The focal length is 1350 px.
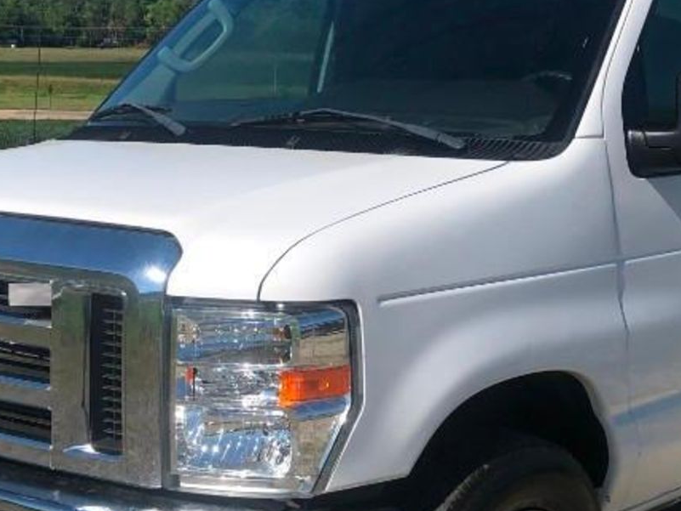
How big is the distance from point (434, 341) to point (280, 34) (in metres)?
1.64

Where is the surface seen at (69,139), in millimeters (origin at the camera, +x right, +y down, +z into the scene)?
(-824, -353, 4215)

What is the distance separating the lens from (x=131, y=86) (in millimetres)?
4485

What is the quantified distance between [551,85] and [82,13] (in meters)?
2.39

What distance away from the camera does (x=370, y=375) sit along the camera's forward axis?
2.82m

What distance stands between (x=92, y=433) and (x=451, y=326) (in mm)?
804

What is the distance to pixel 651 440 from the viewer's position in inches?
144

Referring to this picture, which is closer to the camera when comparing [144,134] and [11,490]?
[11,490]

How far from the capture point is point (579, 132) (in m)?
3.40

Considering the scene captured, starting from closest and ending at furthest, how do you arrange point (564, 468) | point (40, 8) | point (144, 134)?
point (564, 468), point (144, 134), point (40, 8)

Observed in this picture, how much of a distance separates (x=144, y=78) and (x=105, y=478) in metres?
1.92

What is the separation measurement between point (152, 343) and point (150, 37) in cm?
258

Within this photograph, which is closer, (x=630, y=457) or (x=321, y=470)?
(x=321, y=470)

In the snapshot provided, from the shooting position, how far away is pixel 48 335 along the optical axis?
116 inches

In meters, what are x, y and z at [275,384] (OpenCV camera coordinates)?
(-0.13, 0.26, 2.75)

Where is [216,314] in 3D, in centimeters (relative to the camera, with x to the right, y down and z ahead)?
(-25, 12, 275)

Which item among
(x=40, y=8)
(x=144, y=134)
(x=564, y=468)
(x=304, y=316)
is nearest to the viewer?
(x=304, y=316)

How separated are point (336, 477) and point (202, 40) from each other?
6.80ft

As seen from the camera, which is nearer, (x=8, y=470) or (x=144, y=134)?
(x=8, y=470)

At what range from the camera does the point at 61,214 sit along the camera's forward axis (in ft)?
10.0

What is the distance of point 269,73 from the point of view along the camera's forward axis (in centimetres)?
411

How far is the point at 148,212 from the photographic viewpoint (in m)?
2.94

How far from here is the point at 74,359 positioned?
2.89 meters
